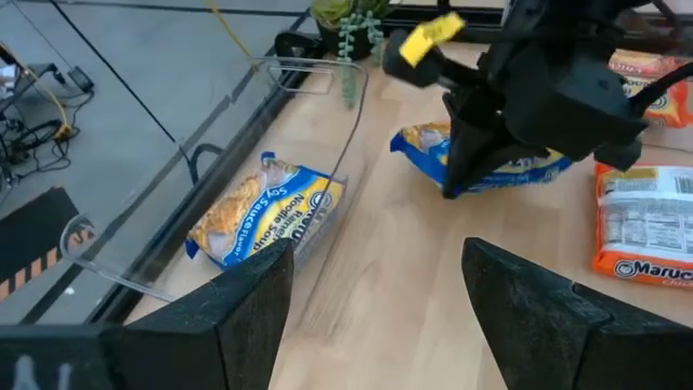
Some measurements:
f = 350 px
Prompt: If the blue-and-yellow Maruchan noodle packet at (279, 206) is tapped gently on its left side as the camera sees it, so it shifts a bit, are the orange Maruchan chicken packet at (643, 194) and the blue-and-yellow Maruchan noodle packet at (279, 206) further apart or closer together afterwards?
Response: Closer together

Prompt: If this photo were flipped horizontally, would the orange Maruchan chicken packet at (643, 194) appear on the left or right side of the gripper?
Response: Left

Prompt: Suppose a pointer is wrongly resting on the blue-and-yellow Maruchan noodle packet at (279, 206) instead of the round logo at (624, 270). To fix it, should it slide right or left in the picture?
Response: Right

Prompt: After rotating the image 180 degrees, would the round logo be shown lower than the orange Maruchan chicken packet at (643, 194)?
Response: No

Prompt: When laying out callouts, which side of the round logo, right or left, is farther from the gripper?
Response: Right

